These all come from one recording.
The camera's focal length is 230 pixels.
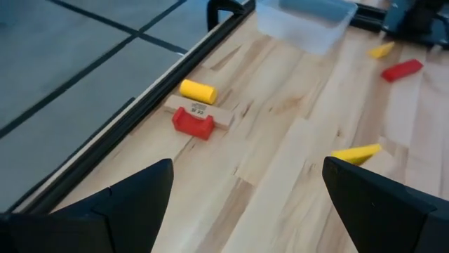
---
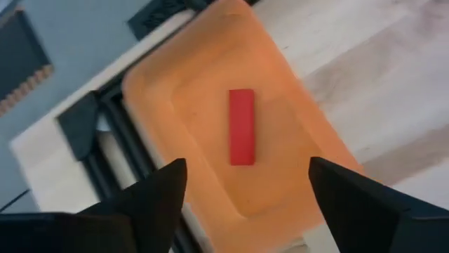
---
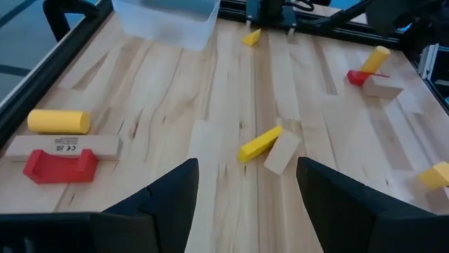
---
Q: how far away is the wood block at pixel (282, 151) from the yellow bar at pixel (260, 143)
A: 34 millimeters
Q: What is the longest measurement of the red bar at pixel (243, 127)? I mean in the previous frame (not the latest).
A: 76 millimeters
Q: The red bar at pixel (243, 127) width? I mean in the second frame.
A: 25 millimeters
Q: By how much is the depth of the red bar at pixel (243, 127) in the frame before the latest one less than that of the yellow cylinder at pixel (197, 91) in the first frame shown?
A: 174 millimeters
